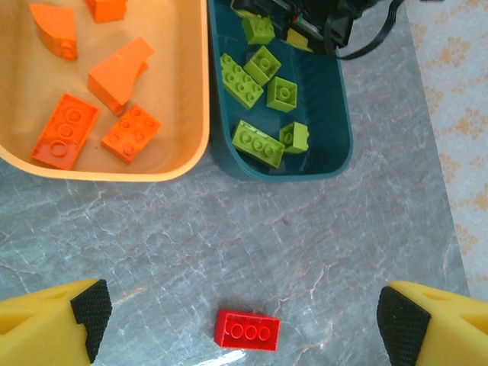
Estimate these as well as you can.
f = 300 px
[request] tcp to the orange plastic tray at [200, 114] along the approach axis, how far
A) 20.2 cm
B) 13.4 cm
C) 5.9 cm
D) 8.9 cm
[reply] A
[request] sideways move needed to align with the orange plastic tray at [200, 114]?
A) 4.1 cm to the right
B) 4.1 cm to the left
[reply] B
